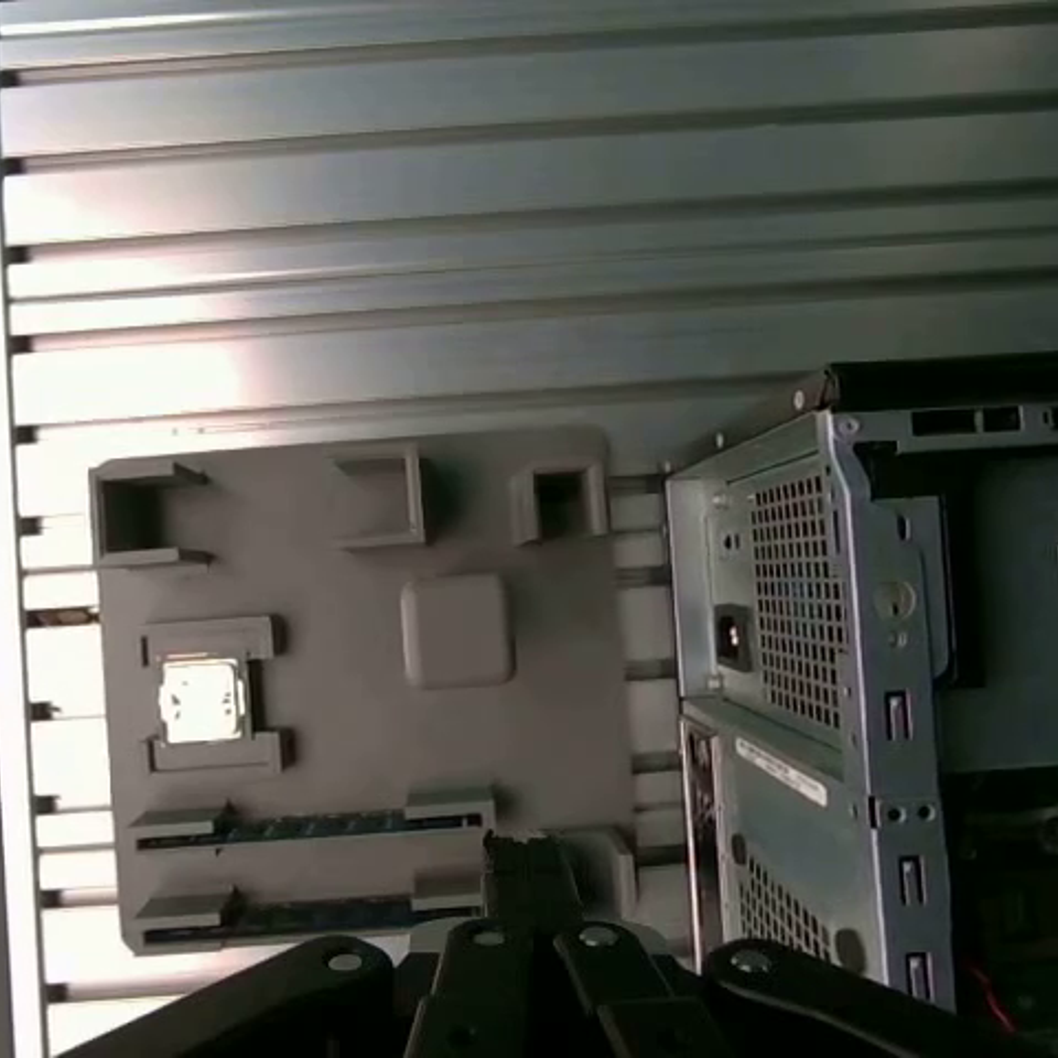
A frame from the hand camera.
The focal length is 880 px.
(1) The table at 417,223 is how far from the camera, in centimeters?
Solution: 37.9 cm
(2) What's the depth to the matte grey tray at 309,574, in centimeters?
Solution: 36.5 cm
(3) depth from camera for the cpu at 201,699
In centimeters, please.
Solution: 35.1 cm
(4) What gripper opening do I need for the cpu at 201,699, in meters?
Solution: 0.035 m
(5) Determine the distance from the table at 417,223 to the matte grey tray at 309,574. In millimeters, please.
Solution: 159 mm
